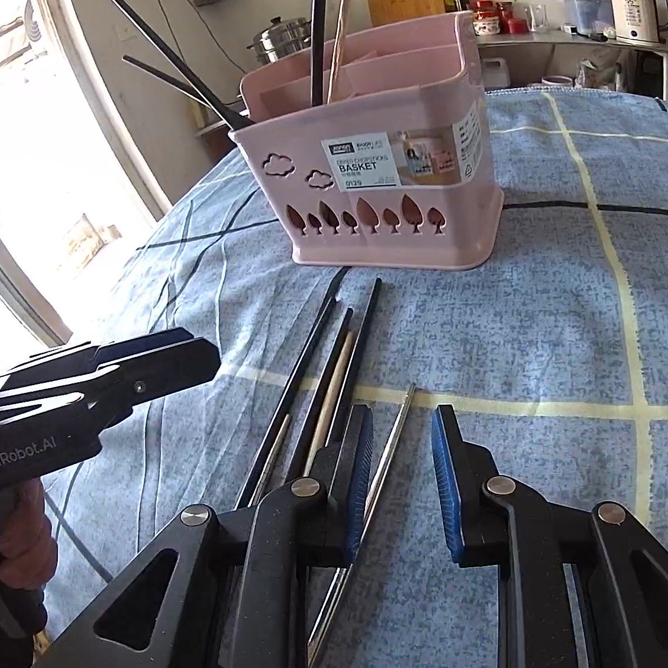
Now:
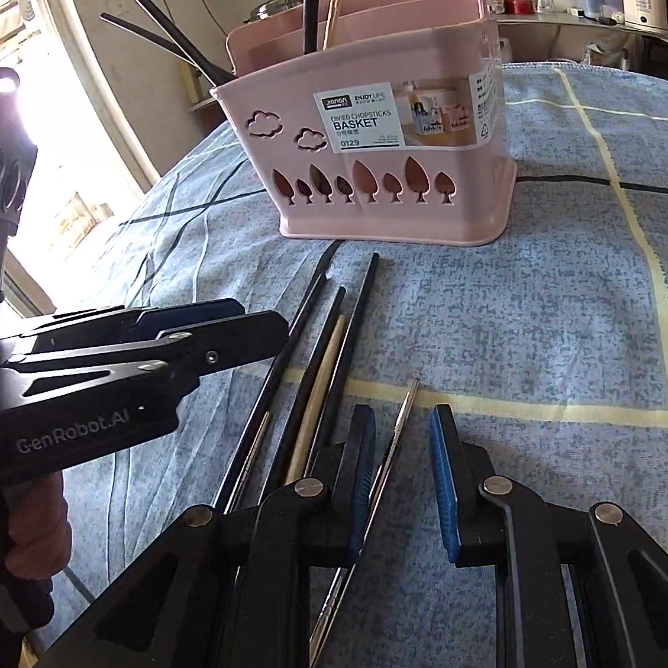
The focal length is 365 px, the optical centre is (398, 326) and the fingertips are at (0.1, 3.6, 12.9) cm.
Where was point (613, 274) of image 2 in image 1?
[584, 289]
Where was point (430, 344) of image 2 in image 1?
[425, 354]
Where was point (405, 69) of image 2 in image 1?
[398, 121]
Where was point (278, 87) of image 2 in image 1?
[290, 133]
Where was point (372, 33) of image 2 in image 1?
[369, 87]
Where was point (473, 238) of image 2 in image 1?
[462, 263]
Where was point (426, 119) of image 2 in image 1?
[418, 163]
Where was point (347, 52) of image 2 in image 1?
[349, 106]
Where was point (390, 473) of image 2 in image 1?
[391, 462]
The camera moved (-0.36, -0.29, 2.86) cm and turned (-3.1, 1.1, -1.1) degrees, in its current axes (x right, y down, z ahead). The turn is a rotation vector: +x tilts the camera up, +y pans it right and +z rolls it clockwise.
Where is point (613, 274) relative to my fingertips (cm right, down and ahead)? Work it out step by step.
In image 1: (584, 289)
Lens distortion: too large to triangulate
Depth by eye ≈ 14.6 cm
Right of the camera ≈ 9.9 cm
Down from the camera ≈ -2.4 cm
Offset = (right, down, depth) - fingertips = (9.9, -2.4, 14.6) - (0.1, 3.6, 12.9) = (9.8, -6.0, 1.7) cm
Would closing now pinch that exact spot? no
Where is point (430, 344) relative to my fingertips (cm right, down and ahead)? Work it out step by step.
In image 1: (425, 354)
Lens distortion: small
With the camera's turn undone = (425, 354) rotated by (3.1, -1.1, 1.1) degrees = (418, 335)
Shift in x = 418 - 430 = -12 px
Pixels from centre = 418 - 398 = 20 px
Depth = (focal length × move right - pixels from centre × move ahead) / shift = (365 × (-0.36) - 20 × 2.86) / (-12) = (-131.4 - 57.2) / (-12) = -188.6 / (-12) = 15.7 cm
Right of the camera = (x - centre x) × depth / focal length = (430 - 398) × 15.7 / 365 = 1.4 cm
Down from the camera = (y - centre y) × depth / focal length = (344 - 326) × 15.7 / 365 = 0.8 cm
Offset = (right, down, depth) - fingertips = (1.4, 0.8, 15.7) - (0.1, 3.6, 12.9) = (1.3, -2.8, 2.8) cm
Would closing now pinch that exact spot? no
